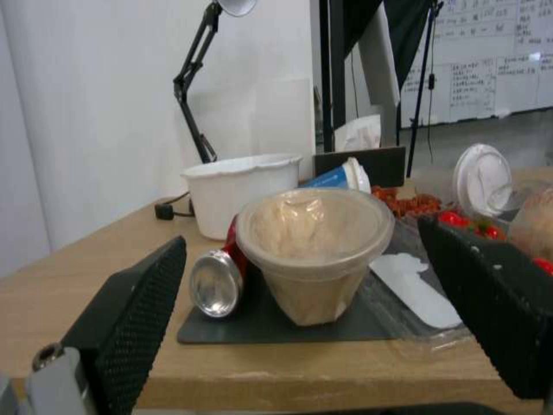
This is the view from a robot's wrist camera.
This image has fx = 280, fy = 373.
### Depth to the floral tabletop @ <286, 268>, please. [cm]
Floral tabletop not visible

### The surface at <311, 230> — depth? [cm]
34.8

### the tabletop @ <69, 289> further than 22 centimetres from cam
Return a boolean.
True

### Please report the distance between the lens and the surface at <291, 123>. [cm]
75.7

